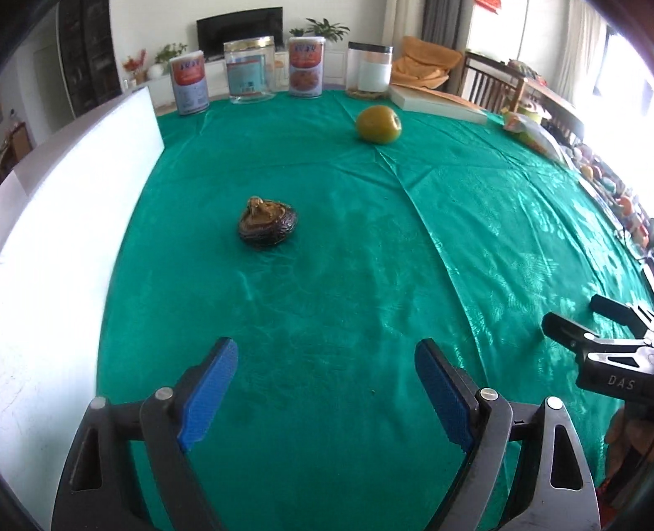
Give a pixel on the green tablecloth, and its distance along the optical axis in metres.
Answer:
[369, 253], 0.173 metres

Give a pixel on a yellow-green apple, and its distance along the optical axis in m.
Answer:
[378,123], 0.248 m

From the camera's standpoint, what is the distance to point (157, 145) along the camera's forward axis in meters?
0.25

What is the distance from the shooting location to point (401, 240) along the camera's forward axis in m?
0.18

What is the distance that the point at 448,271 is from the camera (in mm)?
167

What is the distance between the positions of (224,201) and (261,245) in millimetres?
75

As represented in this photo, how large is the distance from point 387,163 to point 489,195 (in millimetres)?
121

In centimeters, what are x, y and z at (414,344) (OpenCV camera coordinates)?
(5.0, 4.5, 13.4)

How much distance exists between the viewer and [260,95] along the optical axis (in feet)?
1.22

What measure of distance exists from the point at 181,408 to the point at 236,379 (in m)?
0.06

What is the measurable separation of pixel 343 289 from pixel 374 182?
0.12 meters

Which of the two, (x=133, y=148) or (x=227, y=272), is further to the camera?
(x=133, y=148)

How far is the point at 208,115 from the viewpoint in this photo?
34.4 cm

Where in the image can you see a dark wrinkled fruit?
(268,223)

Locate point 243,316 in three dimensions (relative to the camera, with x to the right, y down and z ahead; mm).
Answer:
(-48, 30, 140)

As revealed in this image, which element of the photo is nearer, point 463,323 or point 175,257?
point 463,323

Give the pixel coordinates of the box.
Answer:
(57, 212)

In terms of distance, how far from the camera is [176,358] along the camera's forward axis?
121mm

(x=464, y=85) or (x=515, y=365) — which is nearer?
(x=515, y=365)

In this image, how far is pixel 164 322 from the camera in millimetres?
133

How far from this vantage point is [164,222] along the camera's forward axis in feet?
0.61
